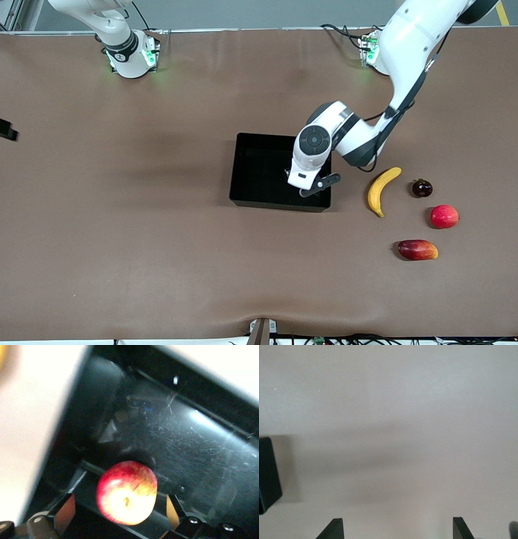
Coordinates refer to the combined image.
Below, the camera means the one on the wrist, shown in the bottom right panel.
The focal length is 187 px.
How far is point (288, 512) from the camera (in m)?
0.70
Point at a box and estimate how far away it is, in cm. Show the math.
Pixel: (265, 476)
Endpoints: (269, 437), (269, 507)
Apparent size = 507 - 437 = 70 px
True size ≈ 23.1 cm
Depth = focal length * true size / apparent size = 187 * 23.1 / 70 = 61.7 cm
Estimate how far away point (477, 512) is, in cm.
70.1
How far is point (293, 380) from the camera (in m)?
0.58
